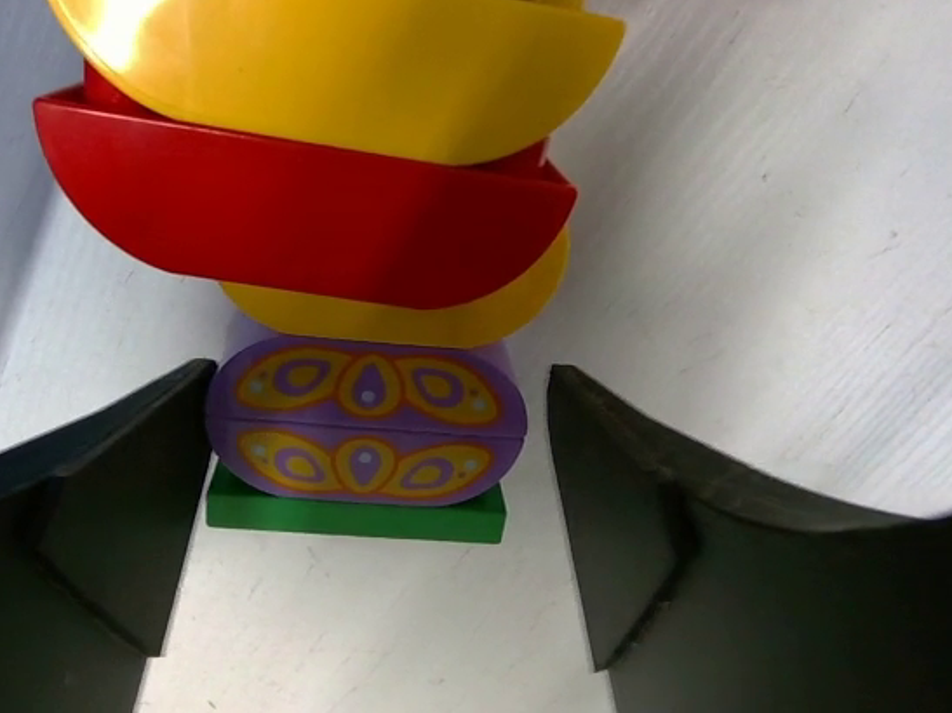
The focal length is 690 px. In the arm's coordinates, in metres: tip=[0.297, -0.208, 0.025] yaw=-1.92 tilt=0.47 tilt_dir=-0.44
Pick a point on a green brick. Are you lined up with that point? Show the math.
Green brick: pixel (234, 503)
Where the gripper would land: (380, 379)
Error right in the picture ≈ -0.027 m
Error up in the picture ≈ -0.008 m
Picture right, in the arm's axes = (cos(yaw), sin(yaw)) = (cos(-1.92), sin(-1.92)) = (-0.342, -0.940)
Picture up, in the arm's axes = (-sin(yaw), cos(yaw)) = (0.940, -0.342)
Move = error right × picture right + error up × picture up = -0.027 × (-0.342, -0.940) + (-0.008) × (0.940, -0.342) = (0.002, 0.028) m
New position = tip + move = (0.297, -0.208) + (0.002, 0.028) = (0.299, -0.180) m
Length of the move = √(0.002² + 0.028²) = 0.028 m
Lined up (within 0.02 m)? 0.028 ≥ 0.02, so no
